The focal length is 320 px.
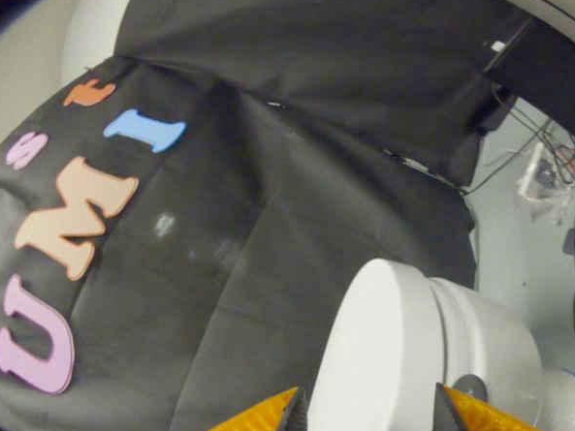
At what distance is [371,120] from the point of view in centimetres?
102.7

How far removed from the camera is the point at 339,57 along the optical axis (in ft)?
3.14

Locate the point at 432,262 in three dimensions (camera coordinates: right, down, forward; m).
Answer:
(0.419, 0.152, 0.840)

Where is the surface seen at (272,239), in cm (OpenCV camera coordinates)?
(-4.1, 7.5, 87.7)

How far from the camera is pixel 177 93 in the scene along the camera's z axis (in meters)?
1.10

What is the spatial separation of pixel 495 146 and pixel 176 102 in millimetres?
1155

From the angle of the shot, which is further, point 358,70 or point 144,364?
point 358,70

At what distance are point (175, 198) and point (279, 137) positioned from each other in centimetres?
41.2

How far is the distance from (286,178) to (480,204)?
0.64 metres

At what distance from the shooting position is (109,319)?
0.67 metres

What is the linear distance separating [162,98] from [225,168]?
0.48m

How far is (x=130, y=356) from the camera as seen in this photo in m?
0.64

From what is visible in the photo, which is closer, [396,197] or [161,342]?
[161,342]

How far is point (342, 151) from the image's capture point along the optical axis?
1.03m

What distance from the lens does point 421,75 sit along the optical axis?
90.8 centimetres

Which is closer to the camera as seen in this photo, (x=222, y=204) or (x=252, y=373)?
(x=252, y=373)

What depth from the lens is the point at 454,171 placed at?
3.320 feet
